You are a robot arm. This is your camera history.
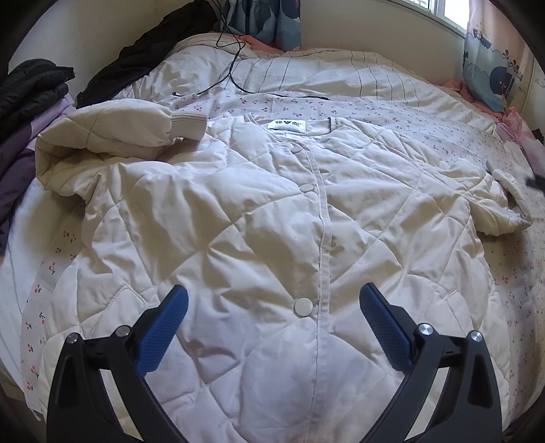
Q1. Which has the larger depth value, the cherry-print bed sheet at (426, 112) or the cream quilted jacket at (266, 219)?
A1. the cherry-print bed sheet

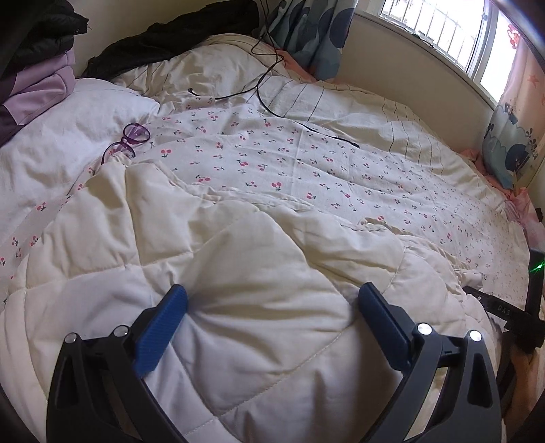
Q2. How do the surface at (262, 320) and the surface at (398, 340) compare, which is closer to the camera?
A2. the surface at (398, 340)

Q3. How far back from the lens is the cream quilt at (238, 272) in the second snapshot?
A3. ~10.8 cm

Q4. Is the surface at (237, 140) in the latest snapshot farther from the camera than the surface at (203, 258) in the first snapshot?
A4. yes

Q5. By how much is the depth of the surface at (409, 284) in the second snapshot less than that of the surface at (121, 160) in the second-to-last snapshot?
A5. 8.1 cm

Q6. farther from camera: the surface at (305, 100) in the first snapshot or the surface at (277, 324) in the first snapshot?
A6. the surface at (305, 100) in the first snapshot

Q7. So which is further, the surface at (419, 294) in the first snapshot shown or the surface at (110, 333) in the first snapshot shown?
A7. the surface at (419, 294) in the first snapshot shown

